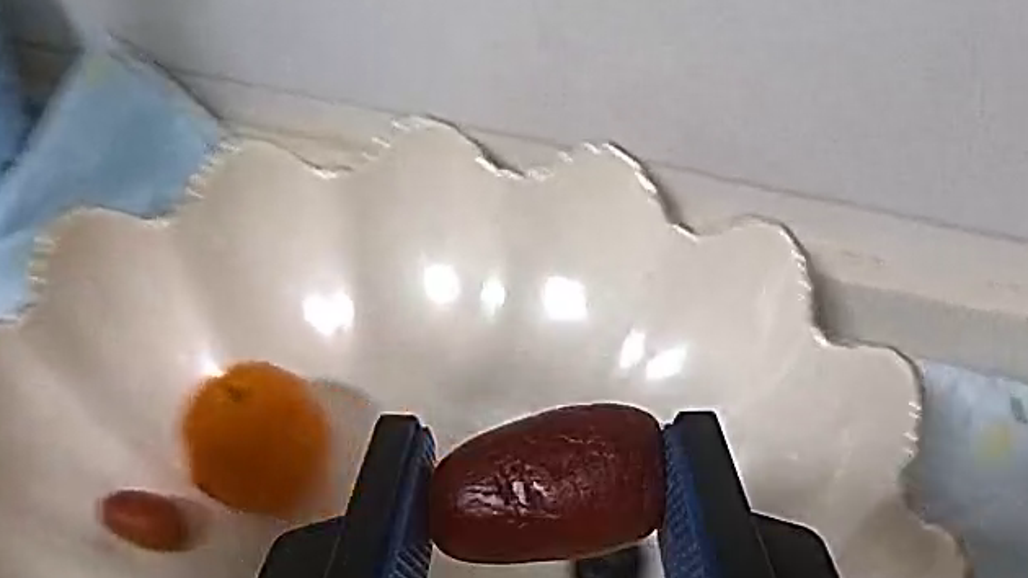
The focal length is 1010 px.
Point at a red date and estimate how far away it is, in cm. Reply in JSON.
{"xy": [571, 479], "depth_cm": 11.4}
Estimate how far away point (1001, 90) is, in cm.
28.3
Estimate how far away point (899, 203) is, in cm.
31.9
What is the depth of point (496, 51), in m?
0.335
